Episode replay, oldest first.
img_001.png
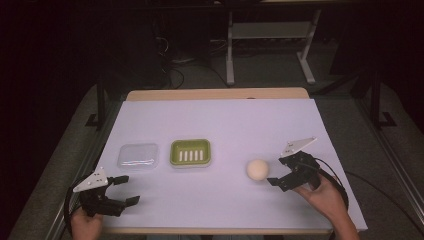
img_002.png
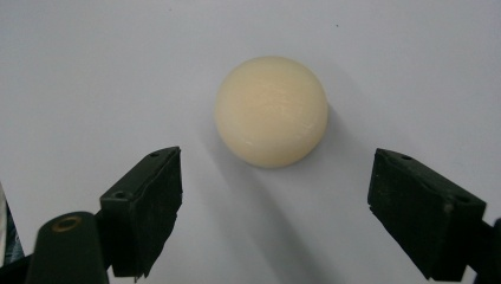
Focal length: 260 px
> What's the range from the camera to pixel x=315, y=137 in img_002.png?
Looking through the camera, pixel x=315, y=137 in img_002.png is about 14.4 centimetres away.
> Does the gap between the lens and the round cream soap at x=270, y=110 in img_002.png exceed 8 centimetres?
Yes
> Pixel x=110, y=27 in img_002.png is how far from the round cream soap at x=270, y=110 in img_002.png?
Measured in 3D, the distance from the round cream soap at x=270, y=110 in img_002.png to pixel x=110, y=27 in img_002.png is 16.4 centimetres.
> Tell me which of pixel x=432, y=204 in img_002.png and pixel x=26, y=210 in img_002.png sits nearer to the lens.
Checking pixel x=432, y=204 in img_002.png against pixel x=26, y=210 in img_002.png, the one with less depth is pixel x=432, y=204 in img_002.png.
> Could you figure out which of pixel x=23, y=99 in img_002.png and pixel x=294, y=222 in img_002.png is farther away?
In terms of distance to the camera, between pixel x=23, y=99 in img_002.png and pixel x=294, y=222 in img_002.png the larger belongs to pixel x=23, y=99 in img_002.png.
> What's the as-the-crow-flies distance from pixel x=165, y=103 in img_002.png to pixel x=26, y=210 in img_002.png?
From pixel x=165, y=103 in img_002.png to pixel x=26, y=210 in img_002.png it is 11.0 centimetres.
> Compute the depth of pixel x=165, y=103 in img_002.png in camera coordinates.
The depth of pixel x=165, y=103 in img_002.png is 18.4 centimetres.
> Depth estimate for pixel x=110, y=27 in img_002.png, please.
The depth of pixel x=110, y=27 in img_002.png is 21.1 centimetres.
